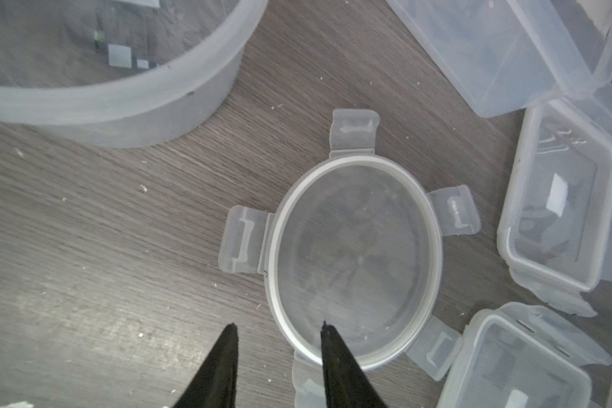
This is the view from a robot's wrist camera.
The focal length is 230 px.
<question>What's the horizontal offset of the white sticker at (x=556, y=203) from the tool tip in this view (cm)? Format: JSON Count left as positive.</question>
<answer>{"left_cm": -27.7}</answer>
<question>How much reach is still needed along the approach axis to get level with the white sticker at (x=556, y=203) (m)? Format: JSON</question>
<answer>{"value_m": 0.154}</answer>
